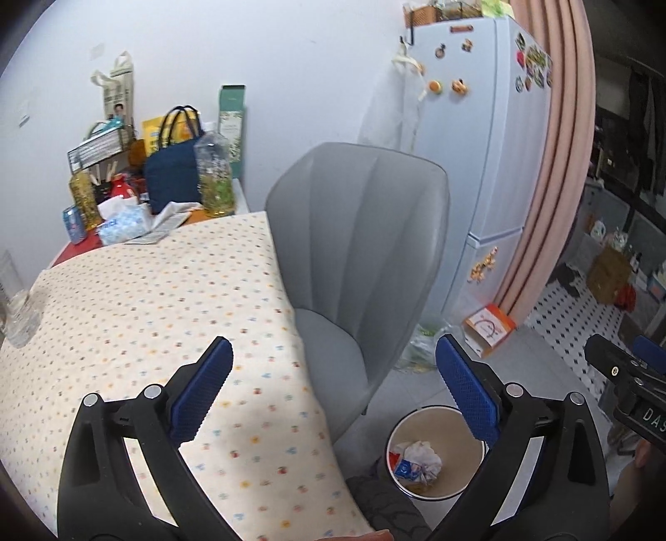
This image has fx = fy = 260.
### depth check: the table seen at (146, 316) vs the surface at (505, 124), which is farther
I'd go with the surface at (505, 124).

### depth check: the surface at (444, 462) vs the surface at (284, 150), which is farther
I'd go with the surface at (284, 150).

### depth check: the surface at (240, 477) vs the surface at (483, 255), which is farther
I'd go with the surface at (483, 255).

### Quick one: depth of the surface at (443, 89)? No need to be exact.
Around 0.74 meters.

### I'm wondering how far the table seen at (146, 316) is from the surface at (505, 124). No need to be exact.
I get 1.02 meters.

### Tell me the distance from the viewpoint to the surface at (451, 174). No need to be exact.
0.87 meters, roughly.

